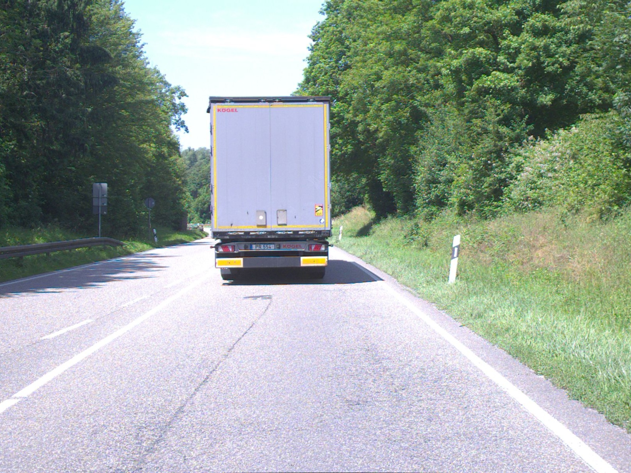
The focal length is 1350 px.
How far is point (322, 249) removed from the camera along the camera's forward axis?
2780 centimetres

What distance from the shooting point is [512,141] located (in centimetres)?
4650

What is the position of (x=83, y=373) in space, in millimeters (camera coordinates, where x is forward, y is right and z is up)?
(13002, -2233, -1311)

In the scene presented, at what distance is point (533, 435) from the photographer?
9.39 m

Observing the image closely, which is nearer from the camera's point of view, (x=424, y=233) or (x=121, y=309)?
(x=121, y=309)

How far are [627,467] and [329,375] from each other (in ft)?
15.9

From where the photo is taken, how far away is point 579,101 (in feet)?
154

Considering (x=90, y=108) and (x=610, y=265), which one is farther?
(x=90, y=108)

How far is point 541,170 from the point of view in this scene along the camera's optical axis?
41.3 metres

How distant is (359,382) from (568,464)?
4.17 m

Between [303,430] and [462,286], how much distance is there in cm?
1490

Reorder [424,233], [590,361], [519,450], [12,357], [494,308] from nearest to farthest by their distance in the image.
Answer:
1. [519,450]
2. [590,361]
3. [12,357]
4. [494,308]
5. [424,233]

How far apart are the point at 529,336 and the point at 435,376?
3472 millimetres

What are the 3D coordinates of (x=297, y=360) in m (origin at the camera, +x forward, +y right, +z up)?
(14.05, -0.19, -1.28)

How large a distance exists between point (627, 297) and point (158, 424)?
13.0m

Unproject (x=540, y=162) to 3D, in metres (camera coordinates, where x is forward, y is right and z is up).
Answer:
(42.45, 7.08, 2.32)

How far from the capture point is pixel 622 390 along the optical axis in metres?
11.3

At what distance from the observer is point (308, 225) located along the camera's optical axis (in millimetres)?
27984

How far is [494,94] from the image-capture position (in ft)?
162

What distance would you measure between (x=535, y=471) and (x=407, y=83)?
61096mm

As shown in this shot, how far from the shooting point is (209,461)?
8.37 metres

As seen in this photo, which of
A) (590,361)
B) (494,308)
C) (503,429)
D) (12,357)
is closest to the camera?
(503,429)
